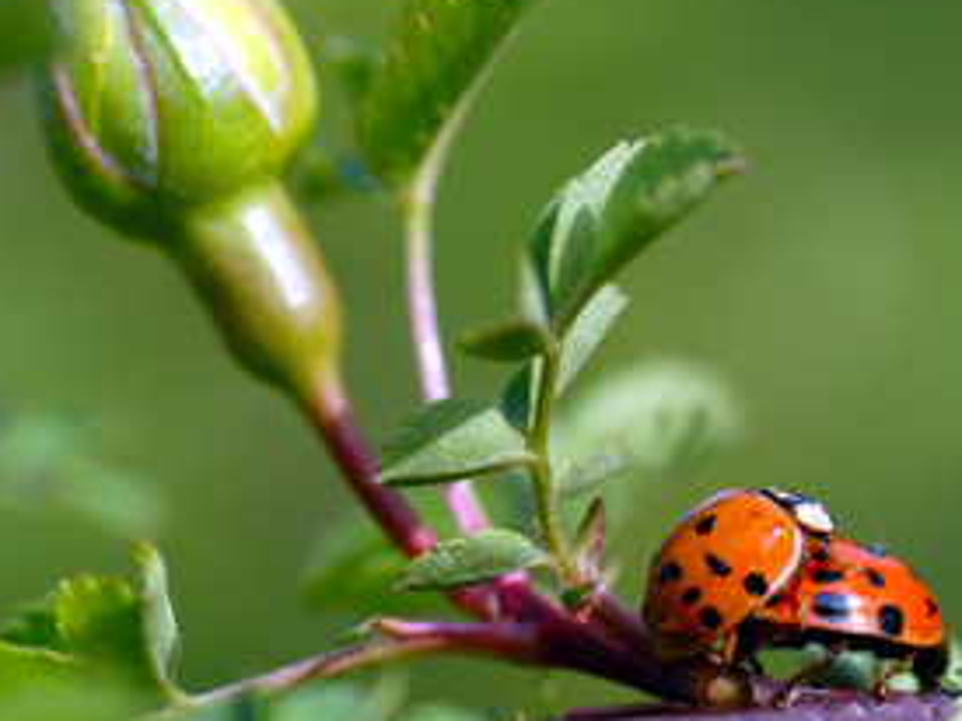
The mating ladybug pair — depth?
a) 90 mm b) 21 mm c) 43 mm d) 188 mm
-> a
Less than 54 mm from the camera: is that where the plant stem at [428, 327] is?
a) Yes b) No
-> b
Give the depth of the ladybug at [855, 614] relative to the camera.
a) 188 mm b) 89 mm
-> b
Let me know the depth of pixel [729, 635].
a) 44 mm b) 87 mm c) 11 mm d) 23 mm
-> b
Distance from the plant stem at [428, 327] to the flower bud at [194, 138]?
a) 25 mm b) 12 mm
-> b
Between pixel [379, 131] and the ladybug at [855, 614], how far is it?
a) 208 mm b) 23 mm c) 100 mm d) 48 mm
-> b
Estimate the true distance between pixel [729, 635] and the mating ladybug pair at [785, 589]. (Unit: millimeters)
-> 3 mm
